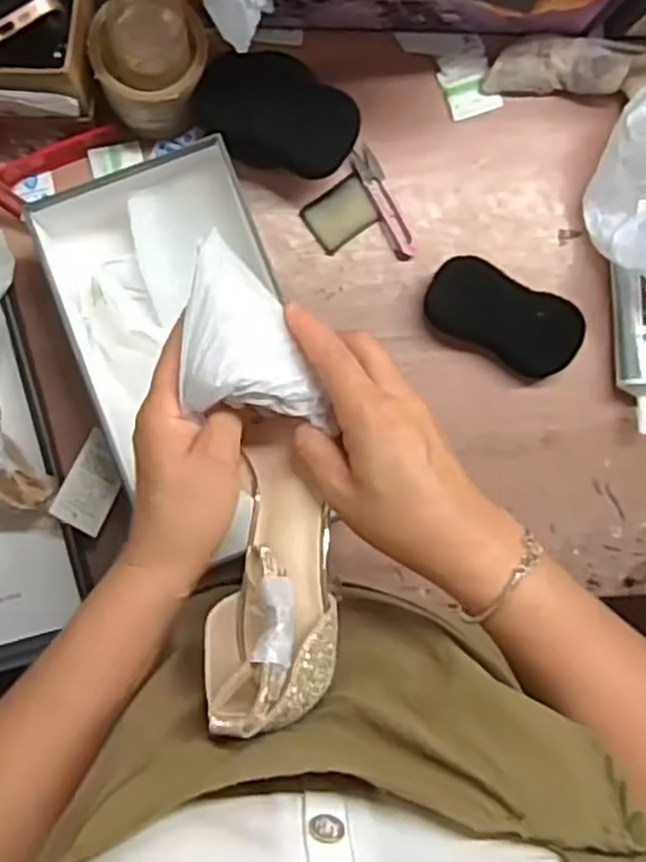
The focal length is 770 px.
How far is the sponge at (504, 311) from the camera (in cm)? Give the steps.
Edge pixels: (427, 284), (575, 358)
Real span across the view ≈ 13.5 cm
Apparent span = √((575 − 427)² + (358 − 284)²) = 165 px
Depth = focal length × real span ÷ apparent span = 770 × 13.5 ÷ 165 = 63.0 cm
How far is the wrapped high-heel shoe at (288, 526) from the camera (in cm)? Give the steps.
Edge pixels: (214, 234), (256, 738)
Real span across the view ≈ 25.9 cm
Apparent span = √((256 − 214)² + (738 − 234)²) = 506 px
Depth = focal length × real span ÷ apparent span = 770 × 25.9 ÷ 506 = 39.4 cm
